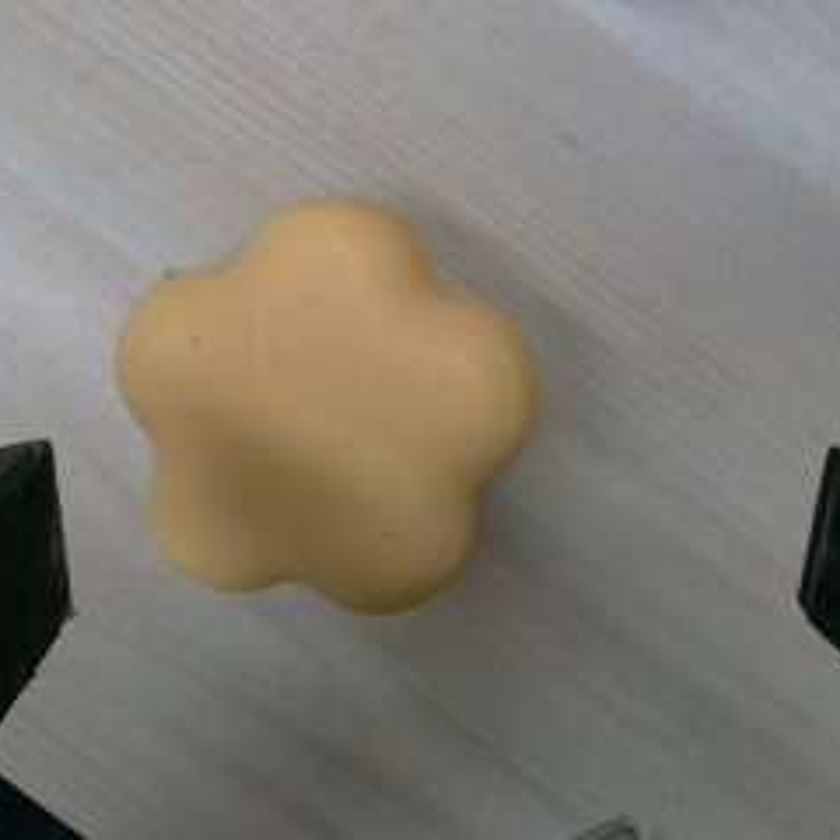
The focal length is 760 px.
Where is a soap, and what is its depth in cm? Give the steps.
Pixel: (327, 404)
Opposite edges: (168, 276), (463, 560)
Span in the image = √((463 - 168)² + (560 - 276)²) = 409 px
Physical span ≈ 6.2 cm
Depth = focal length × physical span / span in the image = 760 × 6.2 / 409 = 11.5 cm
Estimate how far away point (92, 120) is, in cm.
14.4
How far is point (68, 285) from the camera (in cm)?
14.9
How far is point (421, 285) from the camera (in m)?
0.110
